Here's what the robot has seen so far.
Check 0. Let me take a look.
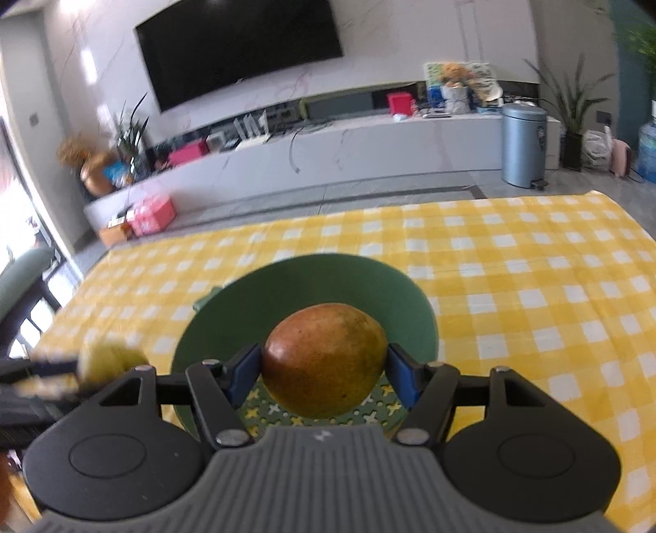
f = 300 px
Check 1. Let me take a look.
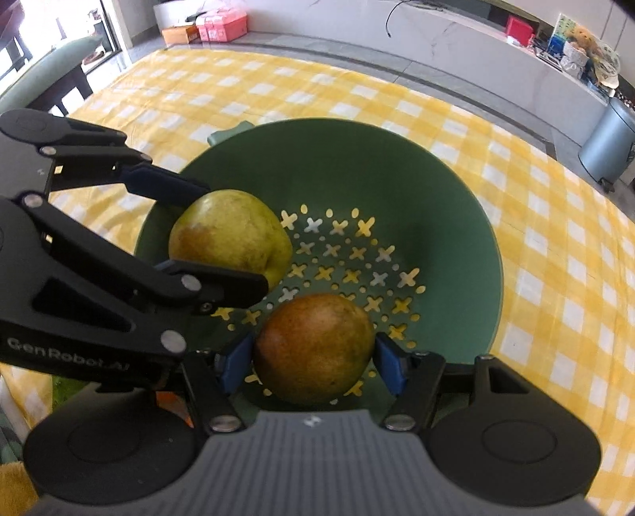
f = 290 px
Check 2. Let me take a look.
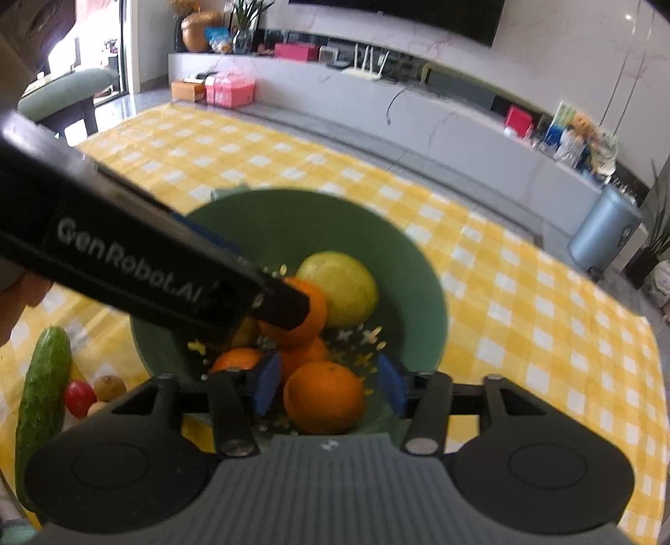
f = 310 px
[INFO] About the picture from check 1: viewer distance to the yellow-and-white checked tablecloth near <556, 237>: 0.2 m
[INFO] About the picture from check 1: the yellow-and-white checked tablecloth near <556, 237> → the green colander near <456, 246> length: 0.2 m
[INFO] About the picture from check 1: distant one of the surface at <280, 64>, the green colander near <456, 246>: The surface at <280, 64>
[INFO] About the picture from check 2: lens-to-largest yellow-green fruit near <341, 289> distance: 0.2 m
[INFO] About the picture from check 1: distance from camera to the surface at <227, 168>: 0.2 m
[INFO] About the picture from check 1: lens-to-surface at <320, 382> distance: 0.1 m
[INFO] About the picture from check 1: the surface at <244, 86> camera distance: 0.3 m
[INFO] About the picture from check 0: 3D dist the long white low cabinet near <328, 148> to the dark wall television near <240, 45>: 0.8 m
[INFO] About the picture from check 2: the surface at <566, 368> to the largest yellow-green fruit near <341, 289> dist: 0.3 m
